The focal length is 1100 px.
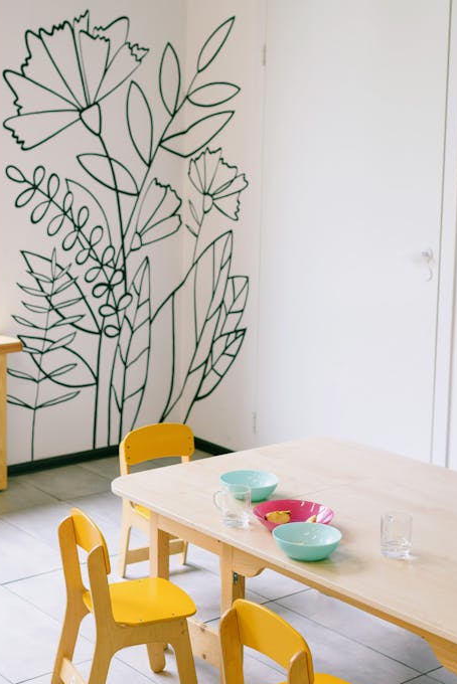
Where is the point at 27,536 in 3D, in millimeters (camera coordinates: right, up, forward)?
(-820, -792, 4547)

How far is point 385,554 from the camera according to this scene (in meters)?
2.74

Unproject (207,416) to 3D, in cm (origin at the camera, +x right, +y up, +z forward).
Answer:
(-11, -39, 581)

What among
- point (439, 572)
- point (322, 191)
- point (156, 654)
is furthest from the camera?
point (322, 191)

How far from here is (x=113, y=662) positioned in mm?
3523

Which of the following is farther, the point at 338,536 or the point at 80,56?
the point at 80,56

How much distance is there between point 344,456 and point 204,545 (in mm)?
674

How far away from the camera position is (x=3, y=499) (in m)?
4.98

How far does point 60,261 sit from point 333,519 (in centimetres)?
271

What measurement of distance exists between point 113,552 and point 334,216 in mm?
1767

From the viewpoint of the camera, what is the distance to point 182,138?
572cm

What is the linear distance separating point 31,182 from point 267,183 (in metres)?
1.12

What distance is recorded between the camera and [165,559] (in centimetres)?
340

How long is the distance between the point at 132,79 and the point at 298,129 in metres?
0.95

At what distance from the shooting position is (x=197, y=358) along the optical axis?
5833mm

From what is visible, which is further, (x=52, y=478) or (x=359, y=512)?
(x=52, y=478)

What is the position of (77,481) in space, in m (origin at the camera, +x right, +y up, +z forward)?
(-0.72, -0.66, 5.27)

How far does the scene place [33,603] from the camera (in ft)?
12.9

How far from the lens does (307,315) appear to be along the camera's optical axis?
5144 mm

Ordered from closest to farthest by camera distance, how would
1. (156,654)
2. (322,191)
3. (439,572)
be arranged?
1. (439,572)
2. (156,654)
3. (322,191)

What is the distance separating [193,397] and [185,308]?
18.8 inches

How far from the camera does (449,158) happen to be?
14.5 ft

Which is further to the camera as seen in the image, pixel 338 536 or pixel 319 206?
pixel 319 206
